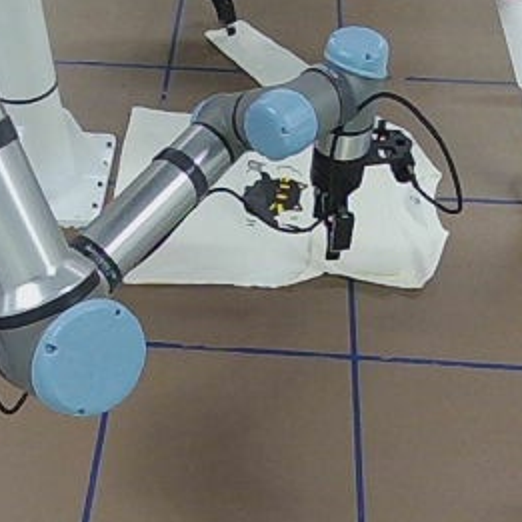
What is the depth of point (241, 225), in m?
1.406
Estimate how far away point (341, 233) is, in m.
1.031
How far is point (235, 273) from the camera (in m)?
1.334
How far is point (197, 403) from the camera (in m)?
1.181
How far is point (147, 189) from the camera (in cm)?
89.2
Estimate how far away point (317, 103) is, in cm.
84.5
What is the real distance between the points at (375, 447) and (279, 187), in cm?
59.9
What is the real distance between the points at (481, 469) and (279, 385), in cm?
33.5
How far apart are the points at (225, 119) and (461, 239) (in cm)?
65.7
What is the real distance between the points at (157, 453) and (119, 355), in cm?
44.0
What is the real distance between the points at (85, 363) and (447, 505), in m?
0.639
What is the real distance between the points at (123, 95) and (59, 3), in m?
0.420
